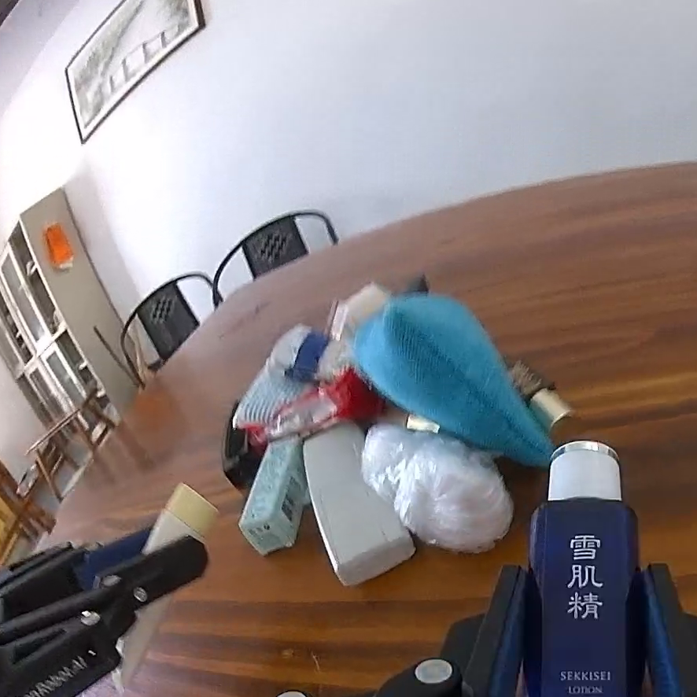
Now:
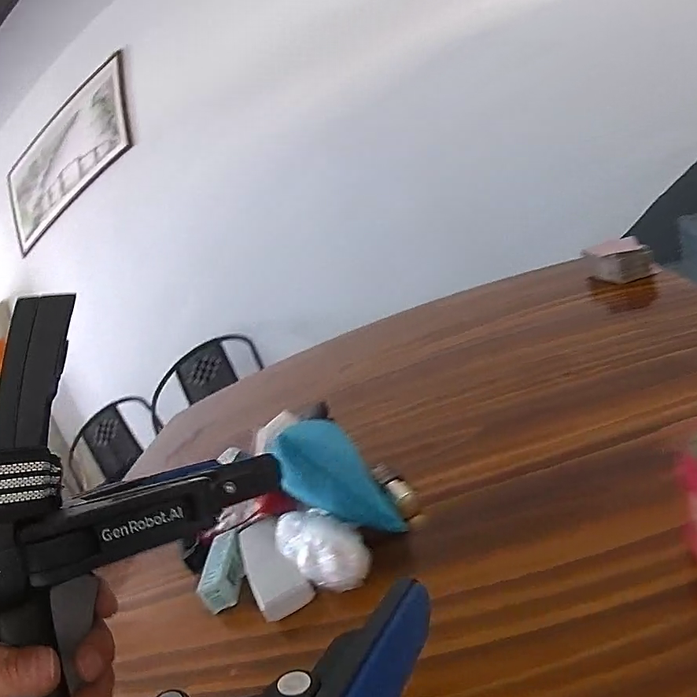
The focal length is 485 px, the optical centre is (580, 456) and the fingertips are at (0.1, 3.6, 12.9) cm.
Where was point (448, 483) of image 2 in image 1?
[618, 403]
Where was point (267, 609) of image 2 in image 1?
[343, 567]
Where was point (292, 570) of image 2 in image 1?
[384, 515]
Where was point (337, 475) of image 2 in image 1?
[474, 380]
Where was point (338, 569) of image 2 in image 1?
[460, 526]
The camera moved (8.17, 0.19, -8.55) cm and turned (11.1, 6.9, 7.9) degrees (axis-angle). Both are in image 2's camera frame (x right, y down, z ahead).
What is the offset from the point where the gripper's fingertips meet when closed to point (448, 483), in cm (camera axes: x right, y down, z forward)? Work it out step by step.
In image 1: (618, 403)
Lens distortion: small
With the camera's turn undone = (618, 403) rotated by (-11.1, -6.9, -7.9) degrees = (558, 496)
Parallax in x = 558 - 448 = 110 px
Pixels from centre = 558 - 580 = -22 px
Depth = (focal length * move right - pixels from centre * move ahead) / parallax = (485 * 8.17 - (-22) * (-8.55)) / 110 = (3962.45 - 188.1) / 110 = 3774.35 / 110 = 34.3 cm
Right of the camera ≈ -9.6 cm
Down from the camera ≈ 1.9 cm
From the fingertips = (right, down, depth) - fingertips = (-9.6, 1.9, 34.3) - (0.1, 3.6, 12.9) = (-9.7, -1.7, 21.4) cm
Between the fingers? no
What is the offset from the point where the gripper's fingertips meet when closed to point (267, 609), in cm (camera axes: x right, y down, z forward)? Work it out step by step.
In image 1: (343, 567)
Lens distortion: too large to triangulate
Depth by eye ≈ 24.2 cm
Right of the camera ≈ -19.2 cm
Down from the camera ≈ 9.4 cm
From the fingertips = (right, down, depth) - fingertips = (-19.2, 9.4, 24.2) - (0.1, 3.6, 12.9) = (-19.3, 5.8, 11.3) cm
Between the fingers? no
